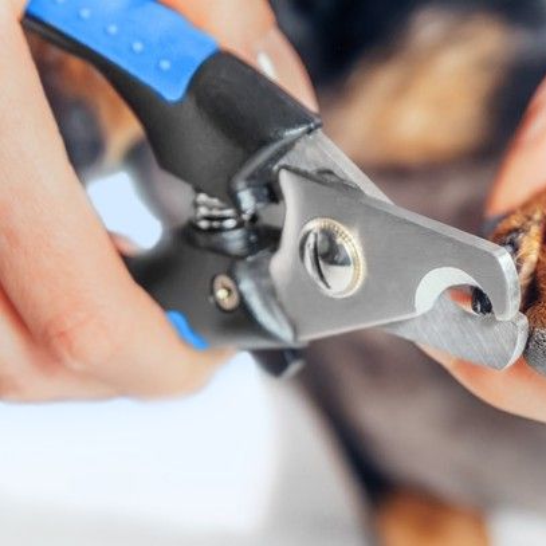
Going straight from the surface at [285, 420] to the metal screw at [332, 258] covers 0.14 m.
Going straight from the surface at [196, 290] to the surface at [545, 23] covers 0.08 m.
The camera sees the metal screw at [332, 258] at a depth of 0.28 m.
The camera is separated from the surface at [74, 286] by 0.30 m.
